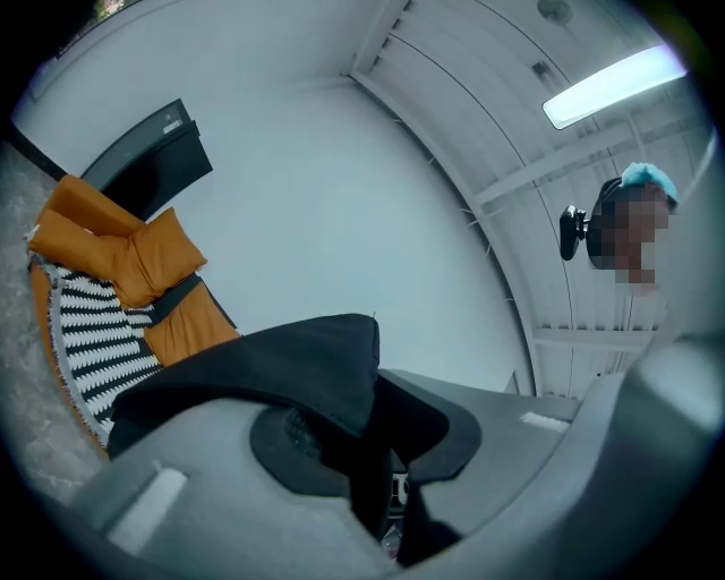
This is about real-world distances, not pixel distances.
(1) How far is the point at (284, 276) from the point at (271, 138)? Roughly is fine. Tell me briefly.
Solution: Roughly 1080 millimetres.
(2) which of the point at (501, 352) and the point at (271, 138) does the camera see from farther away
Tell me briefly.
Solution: The point at (501, 352).
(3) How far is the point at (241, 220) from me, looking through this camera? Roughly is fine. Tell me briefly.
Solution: I'd estimate 870 millimetres.
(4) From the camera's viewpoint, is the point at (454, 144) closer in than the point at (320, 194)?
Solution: No
